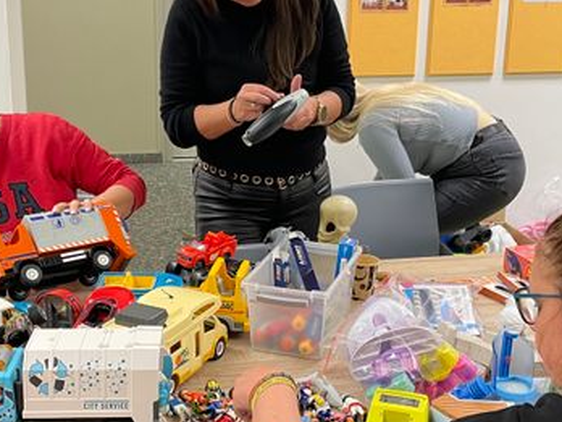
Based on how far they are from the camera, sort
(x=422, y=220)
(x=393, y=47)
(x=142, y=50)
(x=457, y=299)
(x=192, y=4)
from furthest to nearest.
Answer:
(x=142, y=50)
(x=393, y=47)
(x=422, y=220)
(x=192, y=4)
(x=457, y=299)

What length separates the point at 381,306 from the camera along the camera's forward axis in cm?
158

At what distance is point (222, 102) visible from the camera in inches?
83.4

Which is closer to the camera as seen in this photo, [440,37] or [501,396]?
[501,396]

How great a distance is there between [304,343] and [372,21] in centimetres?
223

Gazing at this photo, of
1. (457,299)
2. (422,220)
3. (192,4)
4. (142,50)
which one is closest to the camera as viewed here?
(457,299)

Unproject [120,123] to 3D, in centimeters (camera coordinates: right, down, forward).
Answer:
(-94, -51, 486)

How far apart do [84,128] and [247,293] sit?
3534mm

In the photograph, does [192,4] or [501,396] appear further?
[192,4]

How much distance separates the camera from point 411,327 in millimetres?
1499

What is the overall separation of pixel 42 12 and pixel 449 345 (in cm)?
369

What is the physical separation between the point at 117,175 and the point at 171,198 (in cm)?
224

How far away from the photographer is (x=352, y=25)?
347 cm

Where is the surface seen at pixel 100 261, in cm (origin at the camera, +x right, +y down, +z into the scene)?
(-37, 10, 174)

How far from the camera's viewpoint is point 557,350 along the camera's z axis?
0.93 m

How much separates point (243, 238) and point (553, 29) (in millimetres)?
2186

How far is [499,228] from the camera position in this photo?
3.23 meters

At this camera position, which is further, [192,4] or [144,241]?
[144,241]

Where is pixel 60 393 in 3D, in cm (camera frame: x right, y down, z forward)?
(-32, 26, 121)

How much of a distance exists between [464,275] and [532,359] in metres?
0.59

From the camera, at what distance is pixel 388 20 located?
11.5 ft

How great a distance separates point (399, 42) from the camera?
11.6 ft

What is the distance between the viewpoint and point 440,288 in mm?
1826
